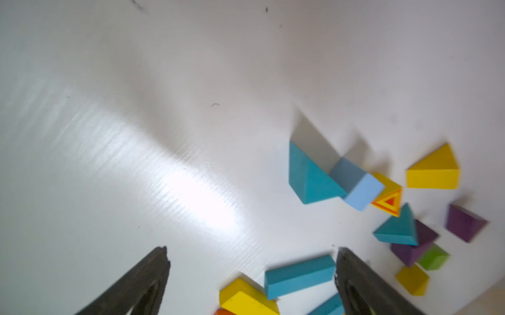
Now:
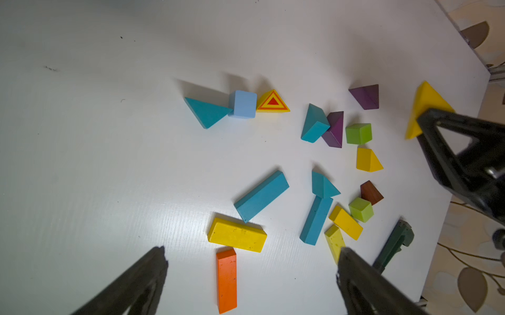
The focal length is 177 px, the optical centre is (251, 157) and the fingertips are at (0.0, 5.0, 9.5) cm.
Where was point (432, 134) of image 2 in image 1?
out of view
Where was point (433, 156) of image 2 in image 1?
out of view
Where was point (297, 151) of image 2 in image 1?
[360, 243]
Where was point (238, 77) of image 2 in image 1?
[365, 142]
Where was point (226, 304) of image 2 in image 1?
out of view
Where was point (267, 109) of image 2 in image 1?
[380, 206]
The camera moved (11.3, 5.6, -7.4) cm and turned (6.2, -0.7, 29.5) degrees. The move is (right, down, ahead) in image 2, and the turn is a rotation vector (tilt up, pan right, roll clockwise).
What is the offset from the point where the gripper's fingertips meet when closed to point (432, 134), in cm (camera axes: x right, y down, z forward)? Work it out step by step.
Match in image 1: out of view, so can't triangulate
Depth by eye ~ 17.9 cm
Right of the camera = (x - centre x) * depth / focal length = (432 - 251) * 17.9 / 177 = 18.3 cm
Down from the camera = (y - centre y) * depth / focal length = (134 - 157) * 17.9 / 177 = -2.3 cm
Offset = (right, down, depth) - fingertips = (18.3, -2.3, 17.9) - (0.0, 5.0, 9.5) = (18.3, -7.3, 8.4) cm
Between the fingers? no
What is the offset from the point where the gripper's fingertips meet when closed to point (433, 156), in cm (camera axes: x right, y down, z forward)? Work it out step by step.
Match in image 1: out of view, so can't triangulate
Depth by eye ~ 19.0 cm
Right of the camera = (x - centre x) * depth / focal length = (433 - 251) * 19.0 / 177 = 19.5 cm
Down from the camera = (y - centre y) * depth / focal length = (156 - 157) * 19.0 / 177 = -0.1 cm
Offset = (right, down, depth) - fingertips = (19.5, -0.1, 19.0) - (0.0, 5.0, 9.5) = (19.5, -5.1, 9.5) cm
Between the fingers? no
